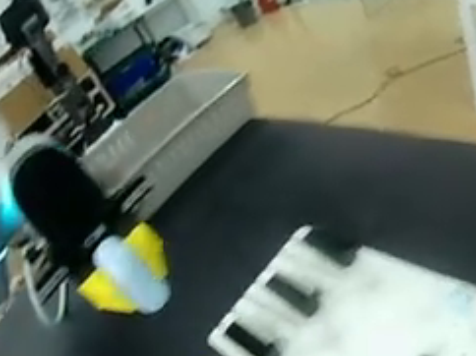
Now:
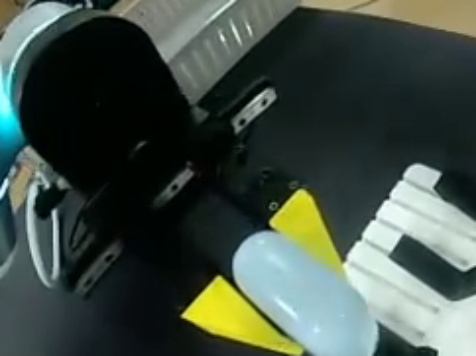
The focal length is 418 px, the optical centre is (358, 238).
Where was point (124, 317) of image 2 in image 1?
[103, 343]
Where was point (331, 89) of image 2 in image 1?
[261, 179]
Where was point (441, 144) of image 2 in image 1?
[327, 212]
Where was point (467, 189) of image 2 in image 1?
[326, 239]
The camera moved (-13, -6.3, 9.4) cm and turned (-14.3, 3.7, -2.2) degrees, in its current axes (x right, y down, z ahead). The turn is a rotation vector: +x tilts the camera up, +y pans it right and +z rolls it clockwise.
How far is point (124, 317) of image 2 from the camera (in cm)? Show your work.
Match in image 1: (103, 343)
Lens distortion: too large to triangulate
Estimated depth ≈ 33.0 cm
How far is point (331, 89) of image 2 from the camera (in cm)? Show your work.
Match in image 1: (261, 179)
Lens distortion: too large to triangulate
Estimated depth ≈ 40.2 cm
